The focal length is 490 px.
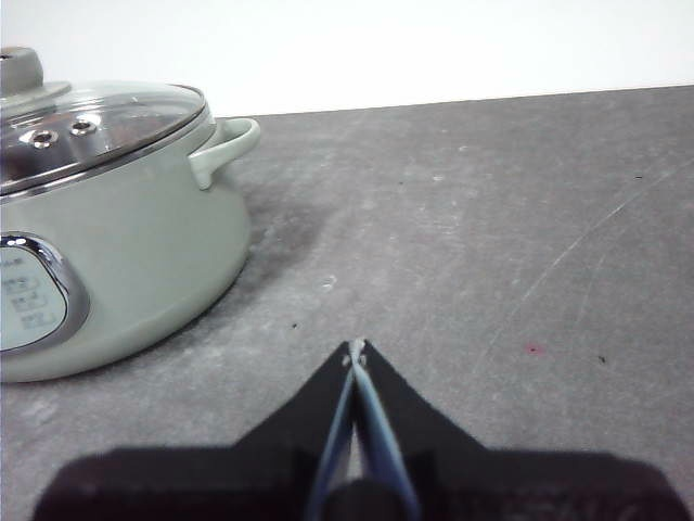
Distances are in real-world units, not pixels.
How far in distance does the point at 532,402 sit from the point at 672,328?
0.105 meters

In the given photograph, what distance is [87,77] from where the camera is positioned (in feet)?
2.848

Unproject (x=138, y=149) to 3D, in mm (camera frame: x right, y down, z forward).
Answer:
(-127, -64, 288)

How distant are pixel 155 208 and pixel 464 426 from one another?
218 mm

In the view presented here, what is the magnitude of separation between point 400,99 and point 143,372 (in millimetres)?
576

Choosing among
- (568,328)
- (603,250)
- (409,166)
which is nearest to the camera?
(568,328)

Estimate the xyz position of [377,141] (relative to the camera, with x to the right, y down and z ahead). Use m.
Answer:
(0.029, -0.153, 0.636)

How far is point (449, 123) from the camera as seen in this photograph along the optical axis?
0.655m

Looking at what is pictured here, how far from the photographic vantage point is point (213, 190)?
1.103 ft

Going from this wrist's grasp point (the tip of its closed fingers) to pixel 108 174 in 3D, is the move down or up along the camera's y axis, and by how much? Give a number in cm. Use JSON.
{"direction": "up", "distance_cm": 7.3}

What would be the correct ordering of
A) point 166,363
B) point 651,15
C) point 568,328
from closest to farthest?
point 568,328, point 166,363, point 651,15

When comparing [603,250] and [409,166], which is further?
[409,166]

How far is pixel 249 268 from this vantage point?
418mm

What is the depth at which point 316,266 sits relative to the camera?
407 millimetres

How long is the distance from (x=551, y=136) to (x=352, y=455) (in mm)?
458

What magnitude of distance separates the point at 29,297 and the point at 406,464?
0.883 ft

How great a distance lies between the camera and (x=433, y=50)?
2.313 ft

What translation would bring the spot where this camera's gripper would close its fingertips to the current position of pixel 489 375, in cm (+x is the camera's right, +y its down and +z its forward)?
(7.7, 4.1, 14.8)

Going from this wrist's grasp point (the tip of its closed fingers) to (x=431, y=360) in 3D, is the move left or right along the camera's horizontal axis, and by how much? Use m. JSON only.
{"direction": "right", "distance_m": 0.046}

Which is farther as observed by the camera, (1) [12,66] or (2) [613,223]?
(2) [613,223]

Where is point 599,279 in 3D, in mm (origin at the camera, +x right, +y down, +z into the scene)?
(168, 14, 339)

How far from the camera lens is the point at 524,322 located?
0.314 metres

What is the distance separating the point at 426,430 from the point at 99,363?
0.952 feet

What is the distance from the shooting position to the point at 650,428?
9.46 inches

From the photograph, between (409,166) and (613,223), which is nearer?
(613,223)

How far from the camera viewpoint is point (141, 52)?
81.7 cm

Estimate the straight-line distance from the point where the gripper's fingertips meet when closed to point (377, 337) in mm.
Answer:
192
